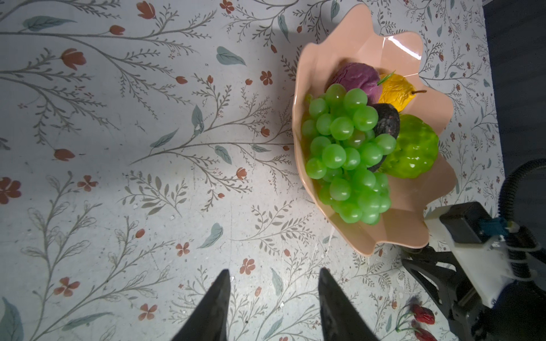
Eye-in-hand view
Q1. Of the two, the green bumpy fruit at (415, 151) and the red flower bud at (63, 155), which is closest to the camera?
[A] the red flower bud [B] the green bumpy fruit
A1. A

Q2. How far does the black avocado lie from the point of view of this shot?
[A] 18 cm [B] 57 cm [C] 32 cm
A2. A

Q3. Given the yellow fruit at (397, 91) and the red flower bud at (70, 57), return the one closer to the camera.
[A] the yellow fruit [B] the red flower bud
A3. B

